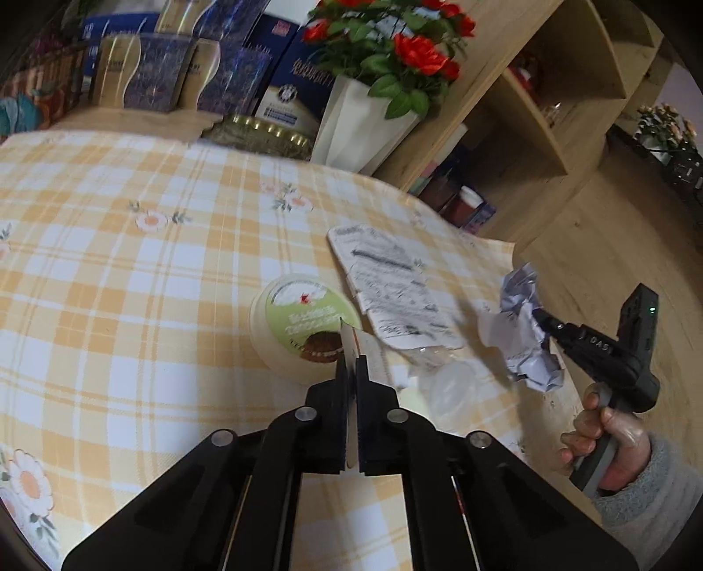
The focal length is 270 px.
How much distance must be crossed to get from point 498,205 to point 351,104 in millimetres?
582

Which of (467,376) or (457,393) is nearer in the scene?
(457,393)

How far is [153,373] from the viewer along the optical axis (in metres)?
0.12

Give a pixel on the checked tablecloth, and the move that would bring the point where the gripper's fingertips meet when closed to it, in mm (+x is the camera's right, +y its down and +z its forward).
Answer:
(132,272), offset (-156, -48, 17)

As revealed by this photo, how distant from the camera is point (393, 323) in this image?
0.665 ft

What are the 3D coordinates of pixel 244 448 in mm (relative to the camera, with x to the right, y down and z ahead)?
(-31, 46, 66)

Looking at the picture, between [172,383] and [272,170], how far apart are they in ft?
0.98

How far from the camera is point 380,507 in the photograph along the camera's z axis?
0.451ft

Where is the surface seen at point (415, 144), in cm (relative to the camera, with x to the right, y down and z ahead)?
(12.5, -28.1, 45.0)

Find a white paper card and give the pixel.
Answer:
(350, 347)

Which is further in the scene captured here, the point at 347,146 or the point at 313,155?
the point at 313,155

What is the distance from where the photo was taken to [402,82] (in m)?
0.29

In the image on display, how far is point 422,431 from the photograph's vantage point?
0.225ft

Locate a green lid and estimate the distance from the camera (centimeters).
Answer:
(303, 325), 18.2 centimeters

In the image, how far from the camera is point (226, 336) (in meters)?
0.17

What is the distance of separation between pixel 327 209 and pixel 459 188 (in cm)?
44.6

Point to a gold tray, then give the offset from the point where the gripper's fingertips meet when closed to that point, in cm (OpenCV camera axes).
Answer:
(259, 136), offset (-18.0, -34.6, 32.7)

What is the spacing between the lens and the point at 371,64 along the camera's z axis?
10.93 inches

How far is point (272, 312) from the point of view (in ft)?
0.58

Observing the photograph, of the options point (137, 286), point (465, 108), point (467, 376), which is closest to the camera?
point (137, 286)

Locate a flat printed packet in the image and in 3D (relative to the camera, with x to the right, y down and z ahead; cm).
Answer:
(391, 286), at (4.0, -0.6, 25.3)

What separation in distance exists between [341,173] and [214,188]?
0.782ft
